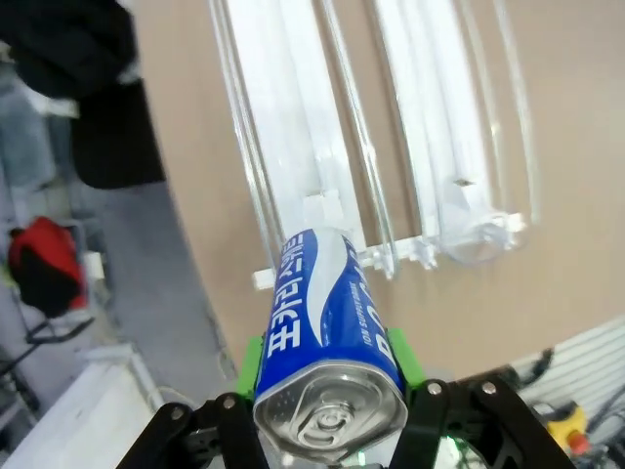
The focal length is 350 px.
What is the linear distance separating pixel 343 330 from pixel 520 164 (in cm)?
26.2

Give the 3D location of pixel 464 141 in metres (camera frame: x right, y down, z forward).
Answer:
(0.120, -0.093, 0.267)

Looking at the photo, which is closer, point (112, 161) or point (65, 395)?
point (112, 161)

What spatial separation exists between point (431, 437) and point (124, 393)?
1.558 metres

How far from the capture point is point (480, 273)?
0.310m

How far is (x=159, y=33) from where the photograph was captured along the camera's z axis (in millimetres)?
240

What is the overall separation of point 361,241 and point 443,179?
0.087 m

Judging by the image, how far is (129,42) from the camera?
55.7 centimetres

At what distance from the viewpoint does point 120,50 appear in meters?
0.556

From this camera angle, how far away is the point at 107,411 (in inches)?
44.25

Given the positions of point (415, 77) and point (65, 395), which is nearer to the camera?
point (415, 77)

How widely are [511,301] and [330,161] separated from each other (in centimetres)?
22.6

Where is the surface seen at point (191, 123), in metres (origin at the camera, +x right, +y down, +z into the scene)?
(-0.106, -0.107, 0.266)

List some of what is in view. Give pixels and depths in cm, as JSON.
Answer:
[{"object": "can", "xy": [328, 332], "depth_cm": 11.3}, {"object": "dispenser", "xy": [422, 140], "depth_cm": 26.7}]

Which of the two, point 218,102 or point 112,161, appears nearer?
point 218,102

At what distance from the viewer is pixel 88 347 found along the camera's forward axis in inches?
53.85

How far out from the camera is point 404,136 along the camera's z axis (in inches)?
10.54

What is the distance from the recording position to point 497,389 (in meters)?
0.095
